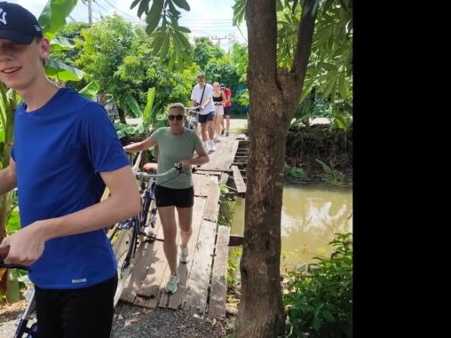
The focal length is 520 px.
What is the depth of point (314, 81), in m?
4.161
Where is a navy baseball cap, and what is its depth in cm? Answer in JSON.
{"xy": [12, 23], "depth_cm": 161.4}
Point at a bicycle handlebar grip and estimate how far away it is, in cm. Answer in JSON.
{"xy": [0, 262], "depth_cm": 160.2}
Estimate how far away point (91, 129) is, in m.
1.750
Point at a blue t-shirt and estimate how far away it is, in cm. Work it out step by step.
Location: (66, 184)
Edges: (62, 88), (71, 286)
Span in the image = √((71 - 62)² + (286 - 88)²) = 198 px
Actual span ≈ 69.9 cm
Distance = focal length × actual span / span in the image = 520 × 69.9 / 198 = 183.6 cm
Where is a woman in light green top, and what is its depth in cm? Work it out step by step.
Location: (175, 183)
Edges: (175, 103), (175, 291)
Span in the image = 291 - 103 = 188 px
Actual span ≈ 161.4 cm
Distance = focal length × actual span / span in the image = 520 × 161.4 / 188 = 446.4 cm
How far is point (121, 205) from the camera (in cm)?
168.5
